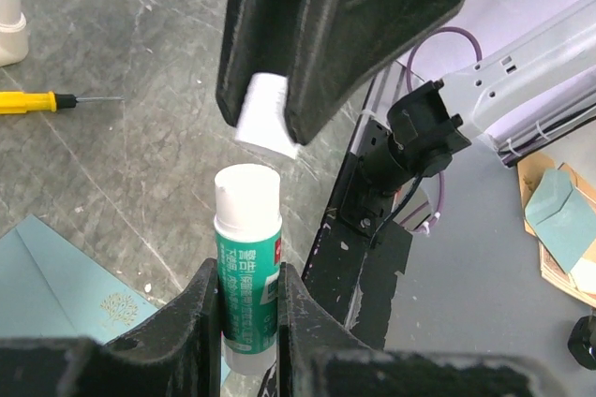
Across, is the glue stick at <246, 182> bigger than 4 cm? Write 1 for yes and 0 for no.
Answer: 0
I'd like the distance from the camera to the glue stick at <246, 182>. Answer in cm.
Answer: ~10.4 cm.
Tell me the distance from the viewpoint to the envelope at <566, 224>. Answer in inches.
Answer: ~28.9 in.
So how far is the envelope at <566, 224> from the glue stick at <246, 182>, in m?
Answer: ~0.835 m.
